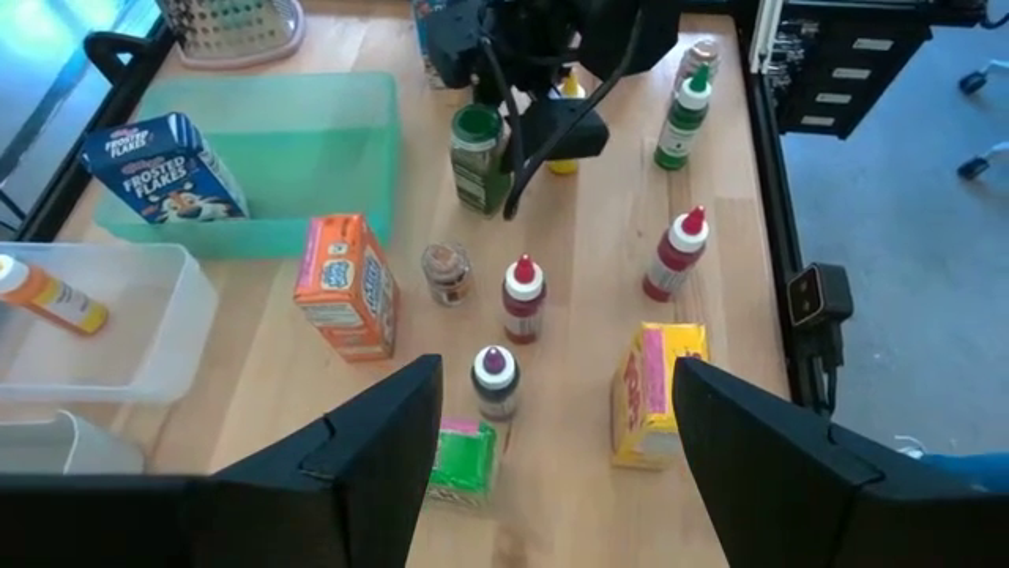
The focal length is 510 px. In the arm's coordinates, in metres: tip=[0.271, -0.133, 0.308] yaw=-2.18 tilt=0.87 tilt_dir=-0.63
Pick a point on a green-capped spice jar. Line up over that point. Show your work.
Green-capped spice jar: pixel (481, 180)
Going straight down, the gripper lands at: (514, 524)
Error right in the picture ≈ -0.032 m
Error up in the picture ≈ 0.284 m
Picture right, in the arm's axes = (cos(yaw), sin(yaw)) = (cos(-2.18), sin(-2.18)) = (-0.572, -0.820)
Picture up, in the arm's axes = (-sin(yaw), cos(yaw)) = (0.820, -0.572)
Move = error right × picture right + error up × picture up = -0.032 × (-0.572, -0.820) + 0.284 × (0.820, -0.572) = (0.251, -0.136) m
Target = tip + move = (0.271, -0.133) + (0.251, -0.136) = (0.522, -0.269) m
Distance to move = √(0.251² + (-0.136)²) = 0.285 m
Lined up before the move (within 0.02 m)? 0.285 ≥ 0.02, so no
